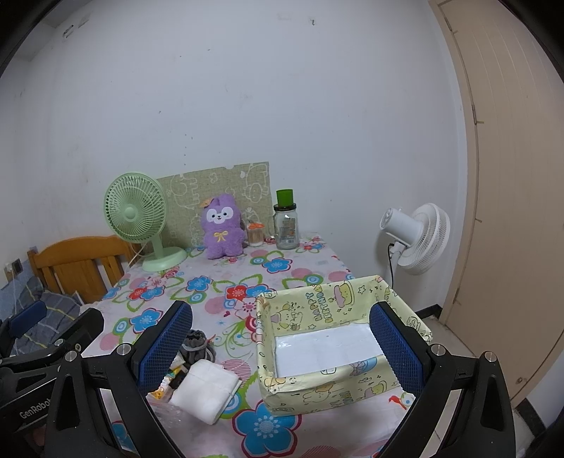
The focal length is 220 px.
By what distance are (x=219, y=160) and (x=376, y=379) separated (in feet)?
2.495

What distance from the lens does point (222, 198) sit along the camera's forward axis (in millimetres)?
735

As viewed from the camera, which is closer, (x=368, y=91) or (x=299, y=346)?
(x=299, y=346)

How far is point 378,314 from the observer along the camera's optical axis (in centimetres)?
9.8

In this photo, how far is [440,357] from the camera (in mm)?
56

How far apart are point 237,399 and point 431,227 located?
0.758 meters

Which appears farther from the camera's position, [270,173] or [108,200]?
[270,173]

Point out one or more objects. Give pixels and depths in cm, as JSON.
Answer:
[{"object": "grey rolled sock", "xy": [193, 347], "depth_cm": 27.8}, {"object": "yellow cartoon-print box", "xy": [328, 310], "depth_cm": 32.4}, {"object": "purple plush toy", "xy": [223, 227], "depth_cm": 67.6}, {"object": "folded white towel", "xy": [204, 389], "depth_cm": 22.7}]

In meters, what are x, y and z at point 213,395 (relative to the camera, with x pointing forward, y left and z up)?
(0.222, 0.086, -0.200)

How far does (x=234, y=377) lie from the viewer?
254mm

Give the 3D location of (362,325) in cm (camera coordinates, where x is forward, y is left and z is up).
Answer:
(33.4, -14.1, -14.4)

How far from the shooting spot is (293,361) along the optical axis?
0.287 meters

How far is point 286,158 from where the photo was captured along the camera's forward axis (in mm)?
743

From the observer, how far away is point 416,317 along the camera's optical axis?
0.215 meters

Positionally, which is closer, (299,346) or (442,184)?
(299,346)

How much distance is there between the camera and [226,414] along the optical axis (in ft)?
0.693

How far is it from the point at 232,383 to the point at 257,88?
0.842 meters

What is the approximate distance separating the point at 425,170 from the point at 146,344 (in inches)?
43.61
